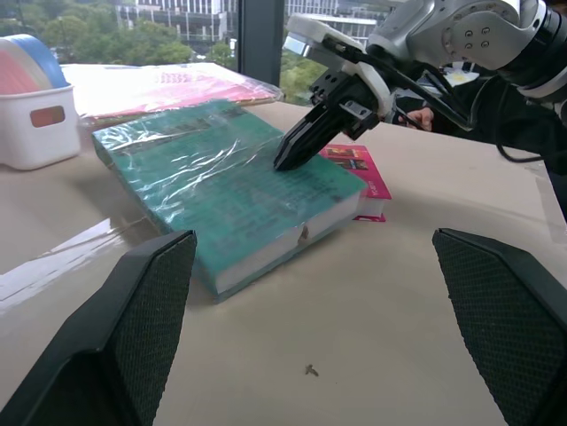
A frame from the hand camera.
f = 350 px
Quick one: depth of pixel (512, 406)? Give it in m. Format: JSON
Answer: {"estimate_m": 0.068}
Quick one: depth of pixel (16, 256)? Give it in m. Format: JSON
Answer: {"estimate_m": 0.257}
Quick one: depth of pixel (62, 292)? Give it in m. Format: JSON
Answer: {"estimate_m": 0.230}
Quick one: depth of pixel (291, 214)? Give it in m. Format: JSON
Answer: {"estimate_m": 0.262}
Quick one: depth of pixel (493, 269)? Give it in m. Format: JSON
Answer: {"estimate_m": 0.076}
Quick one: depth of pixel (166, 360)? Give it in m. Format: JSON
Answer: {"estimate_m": 0.077}
